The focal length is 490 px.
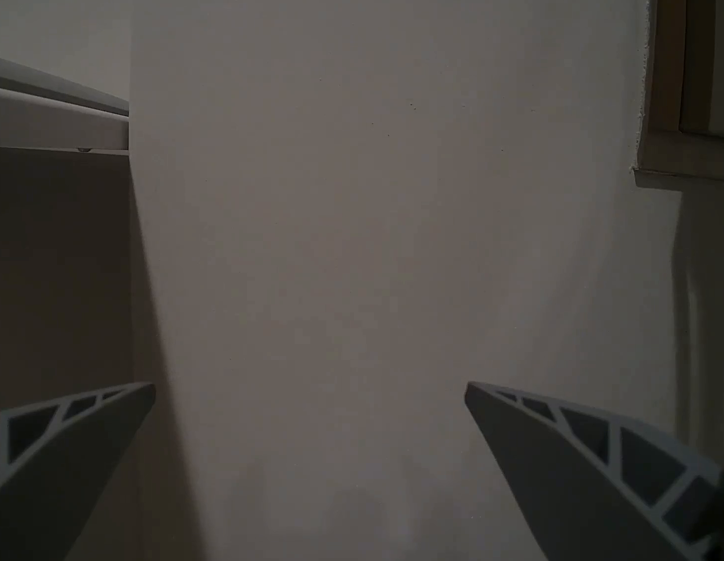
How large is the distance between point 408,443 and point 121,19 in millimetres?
1078

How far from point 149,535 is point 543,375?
268 mm

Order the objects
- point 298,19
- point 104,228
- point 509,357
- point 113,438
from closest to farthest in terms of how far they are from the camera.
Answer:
point 113,438 → point 298,19 → point 509,357 → point 104,228

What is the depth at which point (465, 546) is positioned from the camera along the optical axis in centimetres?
32.2

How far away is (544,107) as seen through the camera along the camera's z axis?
0.26 meters

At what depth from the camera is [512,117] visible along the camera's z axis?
0.26 m

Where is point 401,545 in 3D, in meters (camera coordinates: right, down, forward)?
(0.028, 0.175, 0.315)

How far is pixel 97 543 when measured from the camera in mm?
584

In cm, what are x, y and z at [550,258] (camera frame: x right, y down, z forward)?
(10.9, -1.2, 28.1)

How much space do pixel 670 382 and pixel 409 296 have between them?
19.0 cm

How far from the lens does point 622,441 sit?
0.270ft

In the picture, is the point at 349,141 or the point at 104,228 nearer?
the point at 349,141

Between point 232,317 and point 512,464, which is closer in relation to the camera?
point 512,464

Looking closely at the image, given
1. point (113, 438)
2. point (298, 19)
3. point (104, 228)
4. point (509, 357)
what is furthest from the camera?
point (104, 228)

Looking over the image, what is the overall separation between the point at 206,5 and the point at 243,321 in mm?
168

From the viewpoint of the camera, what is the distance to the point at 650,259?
0.29m

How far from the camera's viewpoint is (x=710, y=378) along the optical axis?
0.32m

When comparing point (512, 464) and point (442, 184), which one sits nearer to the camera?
point (512, 464)

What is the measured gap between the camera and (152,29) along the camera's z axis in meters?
0.22

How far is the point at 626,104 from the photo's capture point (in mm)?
265

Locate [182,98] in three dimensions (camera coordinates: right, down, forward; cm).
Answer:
(-9.0, -9.3, 23.1)

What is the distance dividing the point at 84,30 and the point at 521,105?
1.07 metres

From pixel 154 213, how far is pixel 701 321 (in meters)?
0.34
